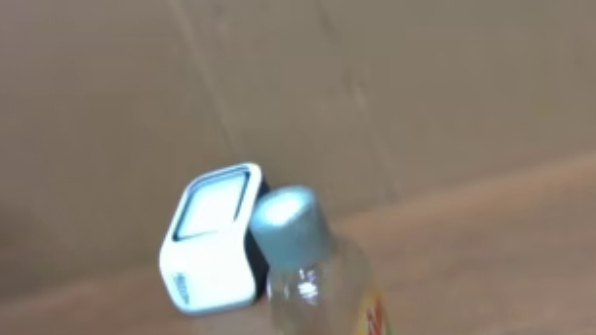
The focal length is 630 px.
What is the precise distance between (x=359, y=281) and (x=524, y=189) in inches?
12.66

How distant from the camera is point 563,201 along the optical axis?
0.50 meters

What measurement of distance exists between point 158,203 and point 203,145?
0.328 ft

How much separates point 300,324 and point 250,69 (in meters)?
0.40

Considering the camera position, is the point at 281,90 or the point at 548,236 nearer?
the point at 548,236

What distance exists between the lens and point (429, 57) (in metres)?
0.58

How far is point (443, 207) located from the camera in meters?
0.59

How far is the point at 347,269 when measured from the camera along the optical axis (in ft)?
0.92

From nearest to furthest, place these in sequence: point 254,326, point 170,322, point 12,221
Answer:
point 254,326, point 170,322, point 12,221

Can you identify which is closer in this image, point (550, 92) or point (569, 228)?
point (569, 228)

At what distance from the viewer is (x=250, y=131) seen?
0.67 m

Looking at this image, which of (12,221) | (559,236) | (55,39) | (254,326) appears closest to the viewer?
(559,236)

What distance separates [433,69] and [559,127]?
13.1cm

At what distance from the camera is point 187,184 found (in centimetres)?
72.0

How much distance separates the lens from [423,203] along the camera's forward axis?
61.2 centimetres

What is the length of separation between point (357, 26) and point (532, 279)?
287 millimetres

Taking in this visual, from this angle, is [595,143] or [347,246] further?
[595,143]

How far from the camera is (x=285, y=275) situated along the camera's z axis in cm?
27.4

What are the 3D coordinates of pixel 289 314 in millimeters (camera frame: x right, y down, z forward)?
(-3, 65, 278)

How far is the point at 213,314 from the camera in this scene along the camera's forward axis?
580 millimetres

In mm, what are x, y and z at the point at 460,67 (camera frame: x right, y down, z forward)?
(151, -92, 574)

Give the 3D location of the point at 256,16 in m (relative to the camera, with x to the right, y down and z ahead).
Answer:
(-0.036, -0.140, 0.616)

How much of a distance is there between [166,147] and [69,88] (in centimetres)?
11.5
